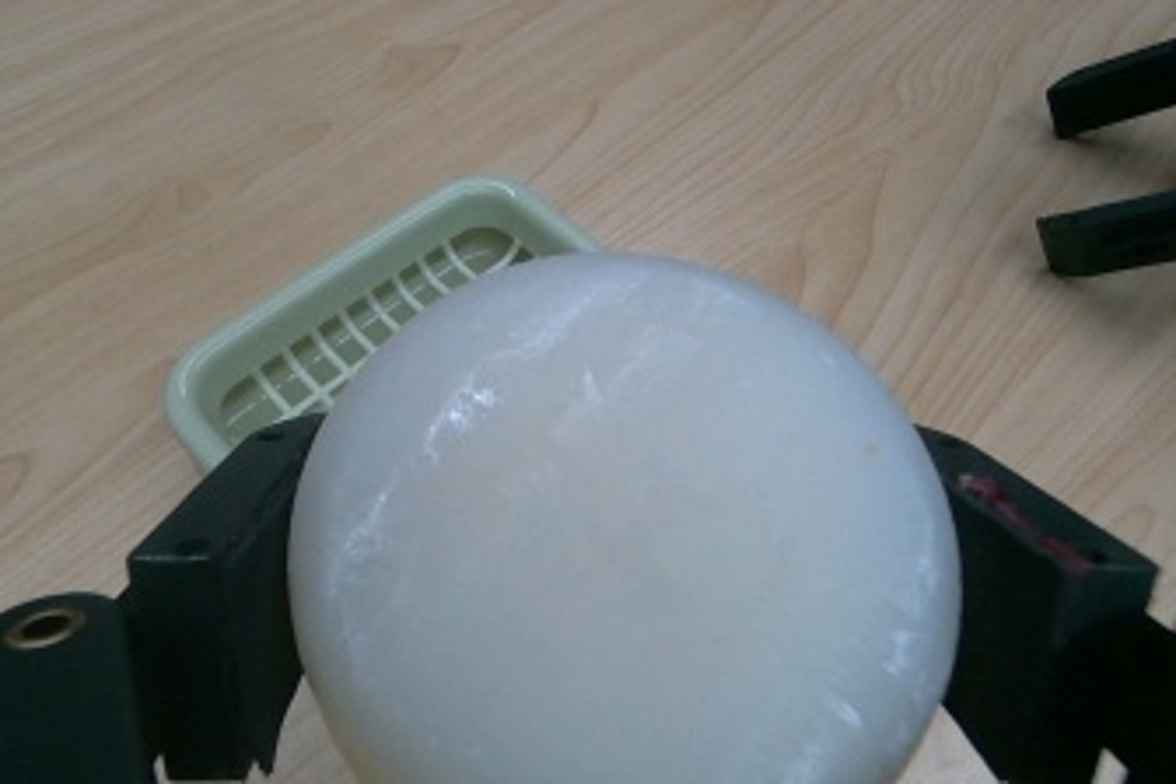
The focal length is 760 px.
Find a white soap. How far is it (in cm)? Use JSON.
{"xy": [628, 568], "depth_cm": 5.8}
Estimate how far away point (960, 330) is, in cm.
25.0
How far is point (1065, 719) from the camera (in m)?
0.066
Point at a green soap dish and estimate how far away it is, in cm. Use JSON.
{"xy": [260, 376], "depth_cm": 20.9}
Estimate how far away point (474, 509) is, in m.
0.060
